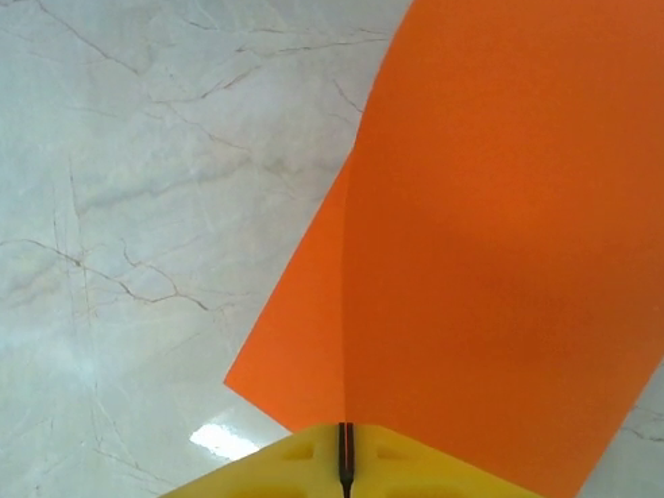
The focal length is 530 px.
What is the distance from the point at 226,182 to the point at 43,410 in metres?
0.100

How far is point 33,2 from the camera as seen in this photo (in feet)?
0.651

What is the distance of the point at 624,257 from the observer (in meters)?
0.127

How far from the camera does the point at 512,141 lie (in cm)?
13.9

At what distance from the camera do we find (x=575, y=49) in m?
0.136

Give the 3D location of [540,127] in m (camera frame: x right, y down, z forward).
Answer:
(0.054, -0.031, 0.137)

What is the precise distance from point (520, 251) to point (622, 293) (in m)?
0.026

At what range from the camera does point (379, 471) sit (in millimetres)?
72

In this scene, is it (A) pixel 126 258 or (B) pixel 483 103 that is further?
(A) pixel 126 258

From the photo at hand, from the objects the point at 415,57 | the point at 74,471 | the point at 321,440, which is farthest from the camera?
the point at 74,471

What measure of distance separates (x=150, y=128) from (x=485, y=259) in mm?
116

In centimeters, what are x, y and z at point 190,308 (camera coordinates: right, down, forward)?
(-4.4, 1.8, 16.5)

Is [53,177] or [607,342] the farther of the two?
[53,177]

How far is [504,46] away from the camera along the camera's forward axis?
14.2cm

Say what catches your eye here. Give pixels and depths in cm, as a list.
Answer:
- table (77, 267): 18.0 cm

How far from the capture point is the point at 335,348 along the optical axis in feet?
0.492

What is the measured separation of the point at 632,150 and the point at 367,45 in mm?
78

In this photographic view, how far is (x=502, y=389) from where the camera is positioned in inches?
5.21
